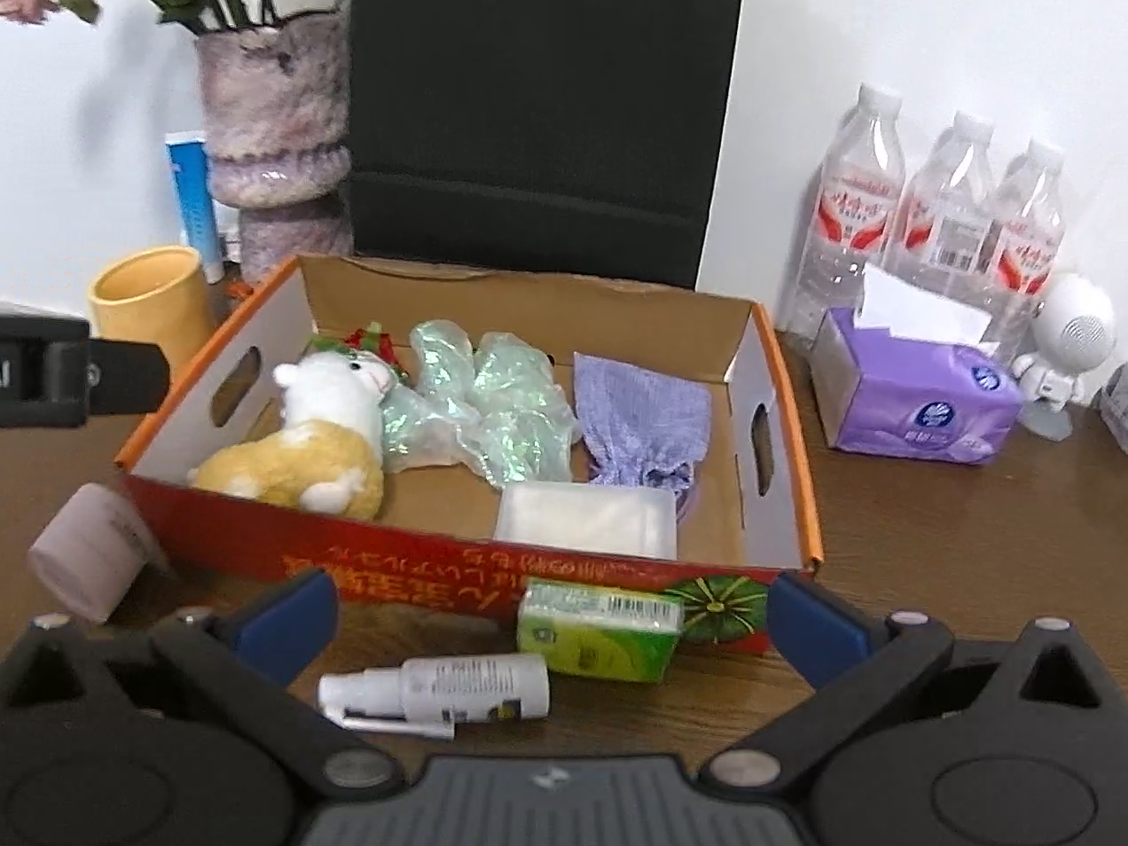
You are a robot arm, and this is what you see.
If the pink roll were pushed toward the right edge of the photo, would it get horizontally farther from the green tissue pack?
Answer:
no
If you cut out the pink roll and the green tissue pack and pasted them in a row keeping their left-to-right order, which would be leftmost, the pink roll or the green tissue pack?
Answer:
the pink roll
Cropping in from just one edge, from which edge, top or bottom, would the white spray bottle near (436, 693) survive longer than the pink roll?
Answer:
top
